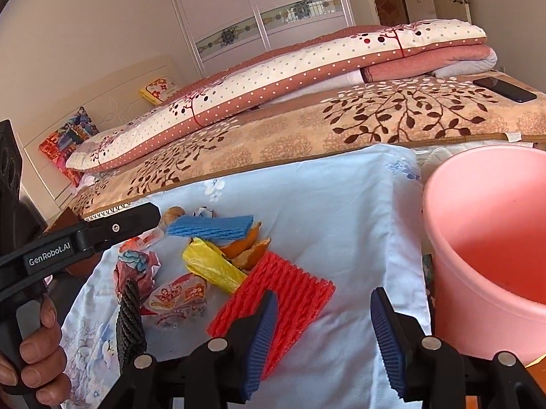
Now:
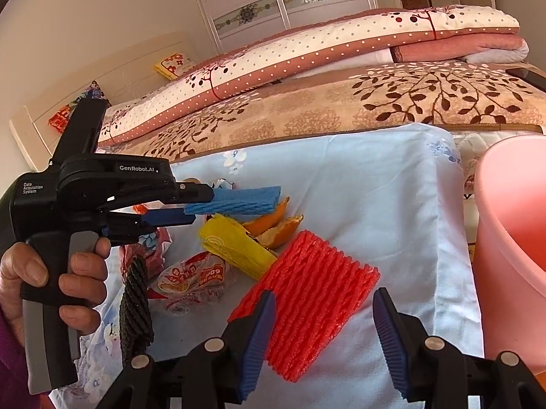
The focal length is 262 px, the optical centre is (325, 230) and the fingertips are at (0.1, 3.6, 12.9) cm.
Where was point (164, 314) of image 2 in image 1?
[155, 328]
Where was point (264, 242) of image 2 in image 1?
[239, 263]
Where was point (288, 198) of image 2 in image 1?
[259, 223]
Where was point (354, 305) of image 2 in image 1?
[312, 313]
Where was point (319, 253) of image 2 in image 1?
[282, 271]
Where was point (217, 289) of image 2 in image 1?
[200, 305]
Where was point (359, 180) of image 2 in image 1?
[324, 203]
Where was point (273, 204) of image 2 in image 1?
[245, 230]
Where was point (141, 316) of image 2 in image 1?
[136, 329]
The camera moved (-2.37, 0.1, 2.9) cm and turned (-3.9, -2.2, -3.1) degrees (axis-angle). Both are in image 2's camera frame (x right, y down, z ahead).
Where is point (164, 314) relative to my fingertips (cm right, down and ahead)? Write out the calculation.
In image 1: (155, 328)
Lens distortion: too large to triangulate
Depth ≈ 20.0 cm
Right of the camera ≈ -15.0 cm
Down from the camera ≈ 7.8 cm
Offset = (right, down, depth) - fingertips = (-15.0, 7.8, 20.0) - (0.1, 3.6, 12.9) = (-15.1, 4.2, 7.1) cm
Between the fingers? no
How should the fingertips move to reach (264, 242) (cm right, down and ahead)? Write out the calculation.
In image 1: (239, 263)
Lens distortion: too large to triangulate
Depth ≈ 22.4 cm
Right of the camera = (x - centre x) · depth / focal length = (264 - 325) · 22.4 / 262 = -5.2 cm
Down from the camera = (y - centre y) · depth / focal length = (242 - 230) · 22.4 / 262 = 1.0 cm
Offset = (right, down, depth) - fingertips = (-5.2, 1.0, 22.4) - (0.1, 3.6, 12.9) = (-5.3, -2.6, 9.5) cm
Between the fingers? no
